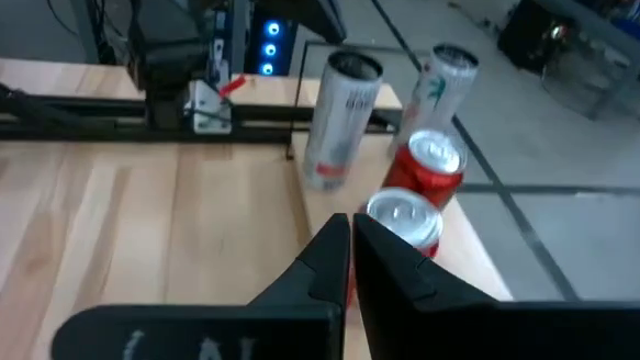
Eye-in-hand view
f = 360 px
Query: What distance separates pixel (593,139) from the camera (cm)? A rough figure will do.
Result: roughly 245cm
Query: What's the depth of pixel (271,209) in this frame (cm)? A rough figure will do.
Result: roughly 45cm
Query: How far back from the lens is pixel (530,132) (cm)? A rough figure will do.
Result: roughly 237cm
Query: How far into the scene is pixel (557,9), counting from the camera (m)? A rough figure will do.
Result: roughly 2.81m
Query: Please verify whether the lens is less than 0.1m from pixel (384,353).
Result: yes
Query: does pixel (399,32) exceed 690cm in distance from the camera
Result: no
